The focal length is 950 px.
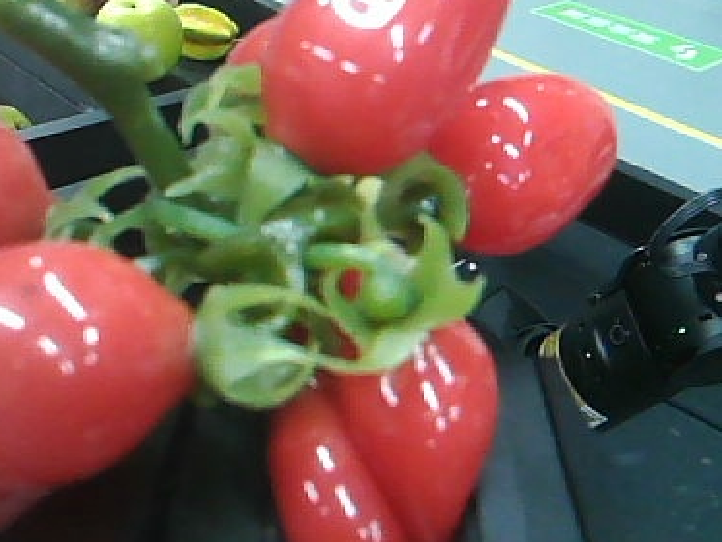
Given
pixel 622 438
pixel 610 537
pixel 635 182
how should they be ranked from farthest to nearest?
pixel 635 182 → pixel 622 438 → pixel 610 537

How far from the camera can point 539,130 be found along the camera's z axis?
0.12 m

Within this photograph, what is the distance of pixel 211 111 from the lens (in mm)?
98

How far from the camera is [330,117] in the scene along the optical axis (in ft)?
0.29

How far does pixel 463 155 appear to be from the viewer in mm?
113

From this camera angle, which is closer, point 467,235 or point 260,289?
point 260,289

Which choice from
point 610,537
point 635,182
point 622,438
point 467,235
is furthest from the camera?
point 635,182

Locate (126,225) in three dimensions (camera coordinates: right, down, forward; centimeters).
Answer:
(-2.5, -0.5, 10.1)

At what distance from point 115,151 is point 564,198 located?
2.736ft

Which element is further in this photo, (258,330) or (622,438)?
(622,438)

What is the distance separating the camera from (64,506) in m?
0.08

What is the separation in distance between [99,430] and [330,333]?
0.02 metres

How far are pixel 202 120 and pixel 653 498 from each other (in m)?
0.58

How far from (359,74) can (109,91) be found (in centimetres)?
3.0

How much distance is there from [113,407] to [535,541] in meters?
0.04

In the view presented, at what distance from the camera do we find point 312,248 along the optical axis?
9.1 centimetres

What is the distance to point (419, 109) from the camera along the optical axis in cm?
9.1

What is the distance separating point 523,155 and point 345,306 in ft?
0.12

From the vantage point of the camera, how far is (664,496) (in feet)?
2.10

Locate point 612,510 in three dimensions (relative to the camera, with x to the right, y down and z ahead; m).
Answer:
(0.022, 0.020, 0.085)

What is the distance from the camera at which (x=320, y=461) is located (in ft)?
0.28

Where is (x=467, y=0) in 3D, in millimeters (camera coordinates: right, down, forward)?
(11, -27, 94)

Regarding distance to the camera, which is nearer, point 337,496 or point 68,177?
point 337,496
